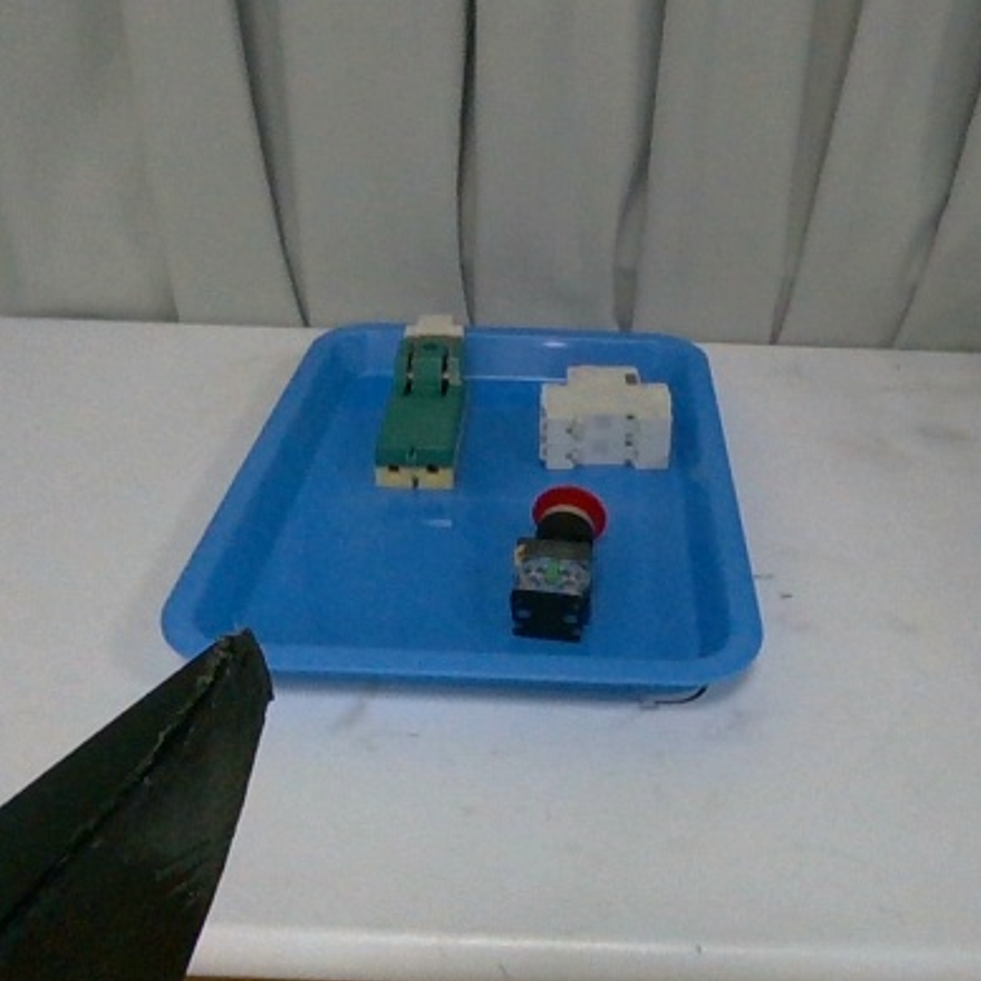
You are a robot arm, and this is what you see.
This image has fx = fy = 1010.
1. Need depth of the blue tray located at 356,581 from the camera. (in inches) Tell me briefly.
Depth: 19.8 in.
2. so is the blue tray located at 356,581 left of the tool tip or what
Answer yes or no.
yes
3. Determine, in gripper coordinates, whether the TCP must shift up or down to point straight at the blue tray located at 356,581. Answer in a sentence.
Go down.
